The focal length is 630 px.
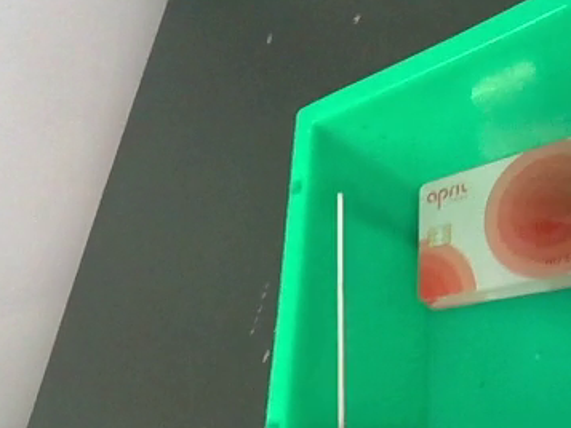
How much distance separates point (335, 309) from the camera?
0.22 metres

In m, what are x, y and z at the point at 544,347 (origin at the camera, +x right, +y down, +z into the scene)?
(0.095, 0.049, 0.220)

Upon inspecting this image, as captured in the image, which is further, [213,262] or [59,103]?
[59,103]

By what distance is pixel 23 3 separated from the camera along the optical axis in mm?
586

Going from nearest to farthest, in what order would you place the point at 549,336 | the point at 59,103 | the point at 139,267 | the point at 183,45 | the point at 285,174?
the point at 549,336 → the point at 285,174 → the point at 139,267 → the point at 183,45 → the point at 59,103

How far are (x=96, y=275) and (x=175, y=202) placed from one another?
108 millimetres

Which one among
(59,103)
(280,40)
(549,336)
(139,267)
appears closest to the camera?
(549,336)

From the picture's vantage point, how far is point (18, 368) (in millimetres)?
573

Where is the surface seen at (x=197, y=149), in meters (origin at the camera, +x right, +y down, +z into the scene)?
(-0.063, -0.047, 0.468)

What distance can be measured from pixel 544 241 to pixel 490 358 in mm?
49

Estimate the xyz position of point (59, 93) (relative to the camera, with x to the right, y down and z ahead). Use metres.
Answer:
(-0.209, -0.111, 0.605)

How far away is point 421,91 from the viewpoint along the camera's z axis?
8.53 inches

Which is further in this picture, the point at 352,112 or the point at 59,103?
the point at 59,103

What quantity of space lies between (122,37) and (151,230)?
25.9 cm

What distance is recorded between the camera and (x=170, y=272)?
1.434ft

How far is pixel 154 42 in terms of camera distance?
601mm

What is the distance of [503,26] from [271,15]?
0.29 meters

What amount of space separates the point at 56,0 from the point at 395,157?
467mm

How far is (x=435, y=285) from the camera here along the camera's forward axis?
0.25 m

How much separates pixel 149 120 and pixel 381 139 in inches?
13.51

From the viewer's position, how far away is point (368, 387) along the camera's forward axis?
0.23m

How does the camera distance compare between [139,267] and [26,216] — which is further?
[26,216]

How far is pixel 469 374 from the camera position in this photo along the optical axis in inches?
9.35
